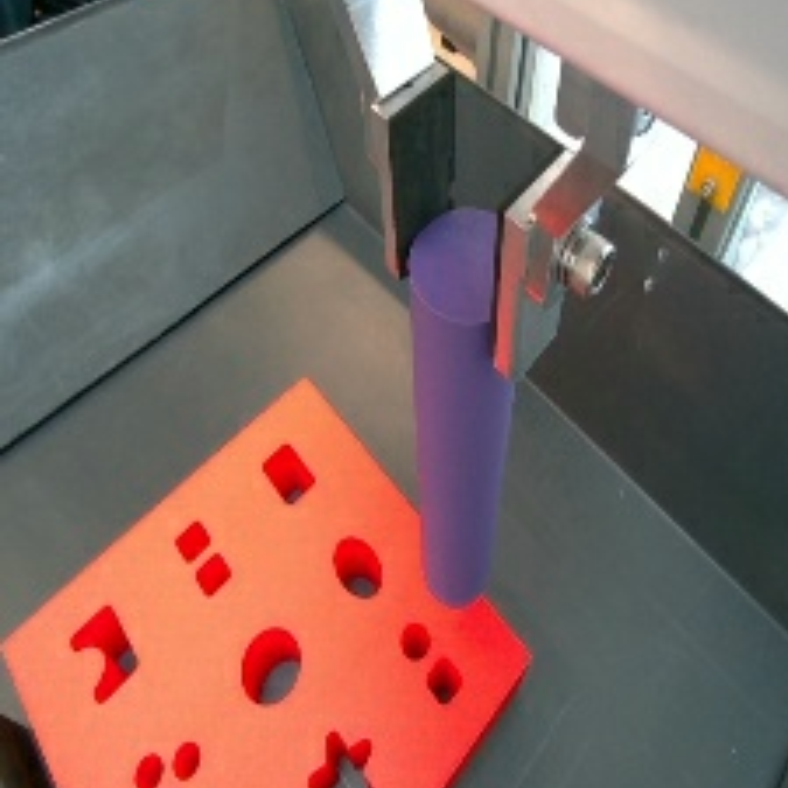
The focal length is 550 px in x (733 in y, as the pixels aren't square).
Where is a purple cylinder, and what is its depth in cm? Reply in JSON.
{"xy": [464, 404], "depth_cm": 16.5}
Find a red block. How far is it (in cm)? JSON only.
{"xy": [264, 663], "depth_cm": 35.0}
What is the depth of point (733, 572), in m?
0.414
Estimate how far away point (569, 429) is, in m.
0.471
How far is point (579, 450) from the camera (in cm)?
46.2
